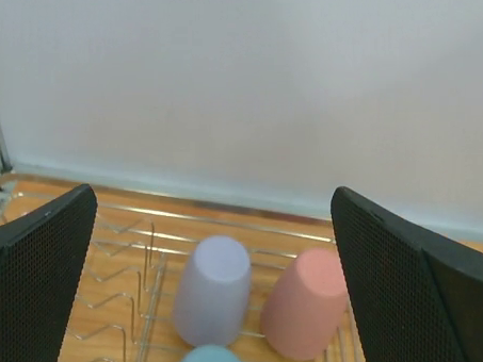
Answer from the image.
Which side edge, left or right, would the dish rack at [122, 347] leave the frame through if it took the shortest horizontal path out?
Left.
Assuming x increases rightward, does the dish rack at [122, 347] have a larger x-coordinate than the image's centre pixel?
No.
